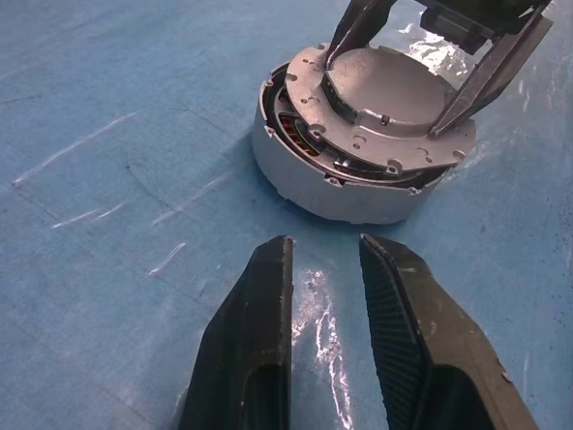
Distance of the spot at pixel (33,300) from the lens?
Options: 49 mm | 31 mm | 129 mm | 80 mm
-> 129 mm
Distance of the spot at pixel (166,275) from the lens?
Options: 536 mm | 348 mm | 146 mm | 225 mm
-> 146 mm
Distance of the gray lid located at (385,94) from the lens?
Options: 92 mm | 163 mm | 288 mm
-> 163 mm
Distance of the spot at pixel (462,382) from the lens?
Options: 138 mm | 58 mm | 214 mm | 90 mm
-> 58 mm
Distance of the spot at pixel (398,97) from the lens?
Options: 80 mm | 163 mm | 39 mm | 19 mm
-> 163 mm
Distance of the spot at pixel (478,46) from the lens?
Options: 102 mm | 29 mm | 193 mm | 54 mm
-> 193 mm
